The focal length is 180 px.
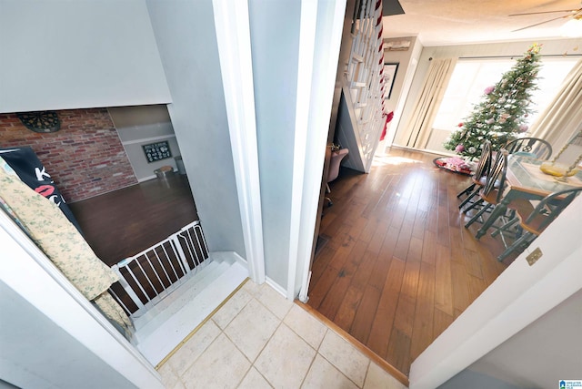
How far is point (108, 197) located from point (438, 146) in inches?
306

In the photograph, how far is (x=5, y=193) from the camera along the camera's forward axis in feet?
2.01

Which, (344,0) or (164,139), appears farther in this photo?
(164,139)

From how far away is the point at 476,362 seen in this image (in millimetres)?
690

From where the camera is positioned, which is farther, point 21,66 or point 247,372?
point 247,372

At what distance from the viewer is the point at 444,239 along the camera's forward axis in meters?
2.06

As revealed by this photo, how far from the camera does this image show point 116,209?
3.28 metres

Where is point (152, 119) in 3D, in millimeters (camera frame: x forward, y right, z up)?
(4223, -3218, 1730)

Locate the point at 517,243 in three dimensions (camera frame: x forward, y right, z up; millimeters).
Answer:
(1754, 2187, -473)

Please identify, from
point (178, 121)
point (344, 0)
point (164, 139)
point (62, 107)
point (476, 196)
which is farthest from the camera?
point (164, 139)

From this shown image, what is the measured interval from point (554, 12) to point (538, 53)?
1.27 m

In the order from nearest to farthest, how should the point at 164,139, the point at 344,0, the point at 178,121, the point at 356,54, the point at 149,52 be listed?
1. the point at 344,0
2. the point at 149,52
3. the point at 178,121
4. the point at 356,54
5. the point at 164,139

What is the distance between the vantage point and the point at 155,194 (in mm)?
3785

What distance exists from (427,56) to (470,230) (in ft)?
14.5

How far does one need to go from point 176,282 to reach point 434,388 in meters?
2.34

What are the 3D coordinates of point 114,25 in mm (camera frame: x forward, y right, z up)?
(942, -916, 871)

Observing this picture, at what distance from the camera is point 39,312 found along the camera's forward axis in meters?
0.56

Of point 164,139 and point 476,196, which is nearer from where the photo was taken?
point 476,196

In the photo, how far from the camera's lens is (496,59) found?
3822mm

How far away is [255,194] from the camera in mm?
1062

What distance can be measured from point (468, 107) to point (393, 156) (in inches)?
78.6

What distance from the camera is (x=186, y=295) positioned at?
1539 millimetres

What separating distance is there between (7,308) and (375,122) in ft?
12.2
